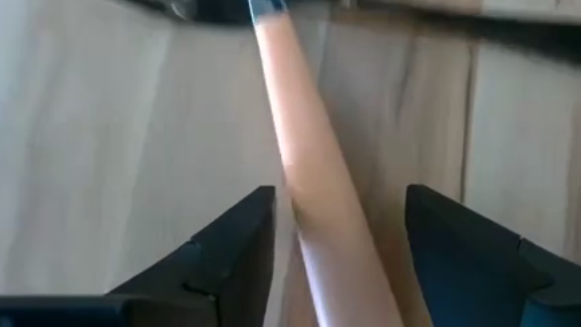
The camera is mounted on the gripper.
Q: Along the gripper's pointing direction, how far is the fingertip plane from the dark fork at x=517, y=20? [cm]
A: It's 3.2 centimeters.
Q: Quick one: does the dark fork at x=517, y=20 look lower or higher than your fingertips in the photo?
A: The dark fork at x=517, y=20 is higher in the photo.
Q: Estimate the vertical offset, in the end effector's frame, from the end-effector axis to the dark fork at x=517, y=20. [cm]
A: Move 4.3 centimeters up.
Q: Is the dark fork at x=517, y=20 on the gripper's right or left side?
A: My answer: right.
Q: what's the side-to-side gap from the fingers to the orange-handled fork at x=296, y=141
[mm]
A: 12 millimeters to the left or so.
